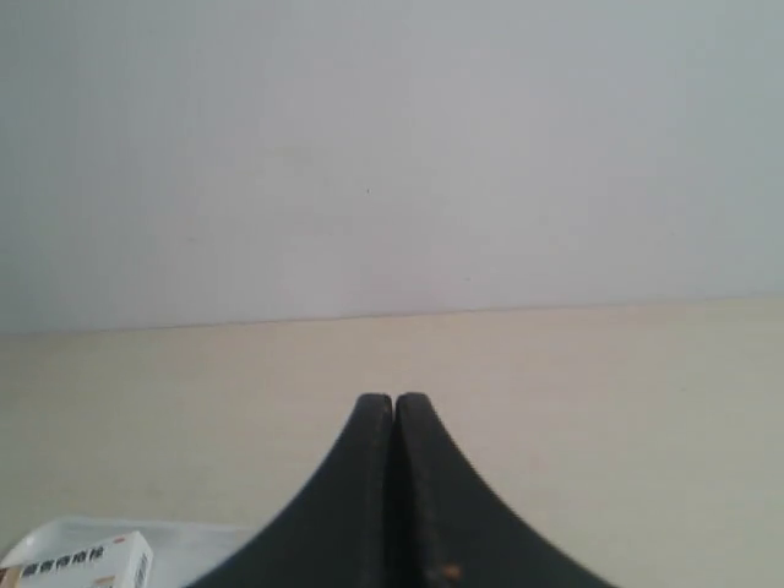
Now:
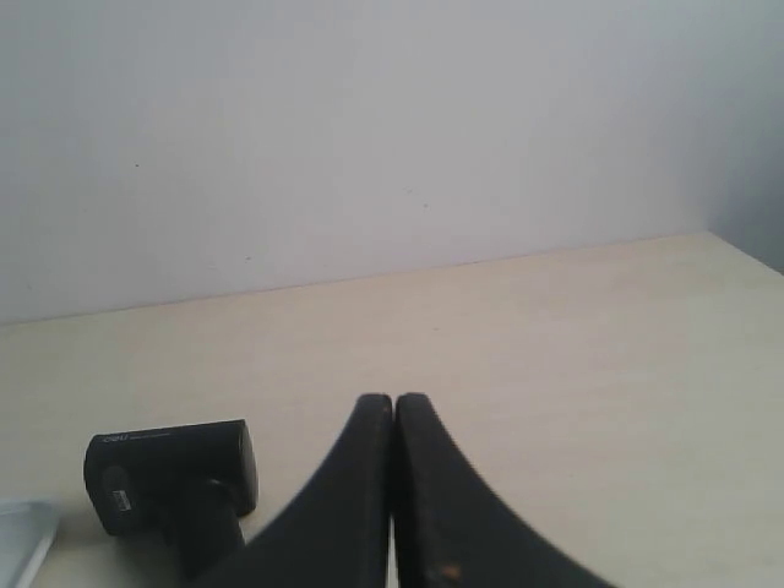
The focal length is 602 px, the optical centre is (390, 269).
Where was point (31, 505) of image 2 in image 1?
hidden
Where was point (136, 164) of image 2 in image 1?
[369, 189]
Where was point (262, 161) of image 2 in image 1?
[492, 188]
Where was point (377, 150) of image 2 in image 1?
[622, 178]
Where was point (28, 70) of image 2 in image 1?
[278, 103]
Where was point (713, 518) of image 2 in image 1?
out of view
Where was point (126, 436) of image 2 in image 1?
hidden
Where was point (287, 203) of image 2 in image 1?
[513, 231]
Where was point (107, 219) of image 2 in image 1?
[339, 239]
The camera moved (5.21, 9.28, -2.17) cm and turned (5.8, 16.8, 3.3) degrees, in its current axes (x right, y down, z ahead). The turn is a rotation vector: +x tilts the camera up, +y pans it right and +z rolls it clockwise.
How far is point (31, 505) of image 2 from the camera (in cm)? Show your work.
Same point in image 1: hidden, so can't triangulate
Depth ~ 41.4 cm
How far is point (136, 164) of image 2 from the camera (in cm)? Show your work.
Same point in image 1: (369, 189)
Lens distortion: small
Without the rotation = (369, 189) rotated by (-5.8, -16.8, -3.3) degrees = (183, 255)
Parallax in y = 255 - 164 = 91 px
Pixels from centre = 255 - 269 = -14 px
Depth = (focal length * move down - pixels from centre * move ahead) / parallax = (602 * 9.28 - (-14) * (-2.17)) / 91 = (5586.56 - 30.38) / 91 = 5556.18 / 91 = 61.1 cm
